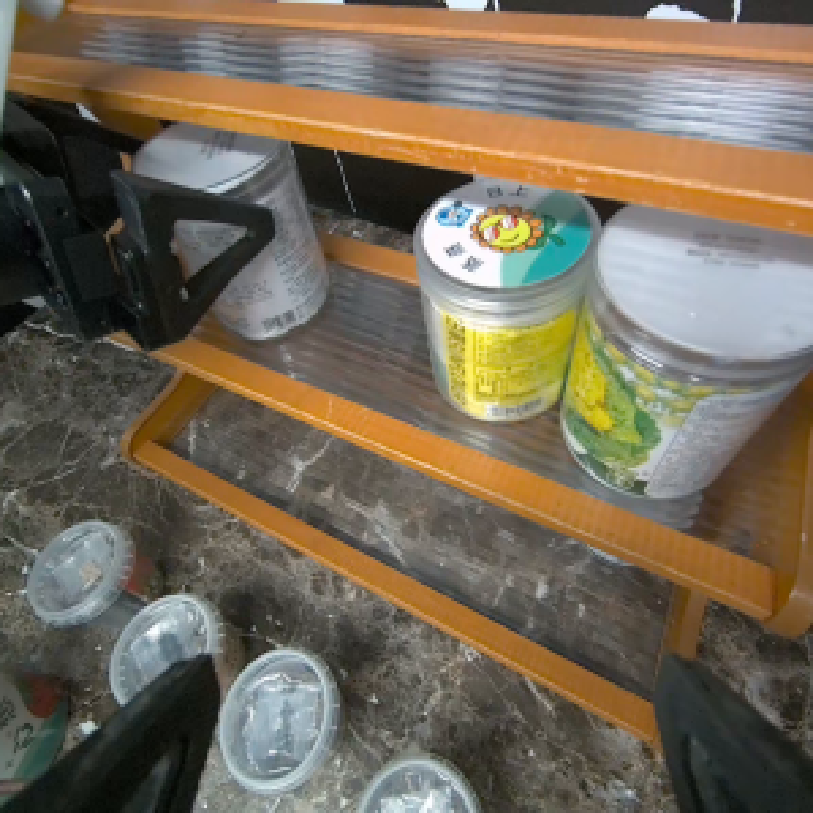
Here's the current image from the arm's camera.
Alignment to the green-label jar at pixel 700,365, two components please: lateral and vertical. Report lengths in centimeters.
It needs 8.6 centimeters right and 3.6 centimeters up.

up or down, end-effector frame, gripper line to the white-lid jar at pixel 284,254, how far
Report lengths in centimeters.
Around 4.7 centimeters up, I think.

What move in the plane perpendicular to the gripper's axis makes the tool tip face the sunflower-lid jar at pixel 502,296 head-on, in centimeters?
2.8 centimeters right and 4.7 centimeters up to line up with the sunflower-lid jar at pixel 502,296.

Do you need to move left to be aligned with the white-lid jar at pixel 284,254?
Yes.

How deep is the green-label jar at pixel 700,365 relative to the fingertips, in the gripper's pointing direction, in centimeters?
Still 7.7 centimeters.

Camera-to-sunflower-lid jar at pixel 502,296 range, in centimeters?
The sunflower-lid jar at pixel 502,296 sits about 18.3 centimeters away.

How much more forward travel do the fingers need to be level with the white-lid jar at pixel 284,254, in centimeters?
Something like 22.6 centimeters.

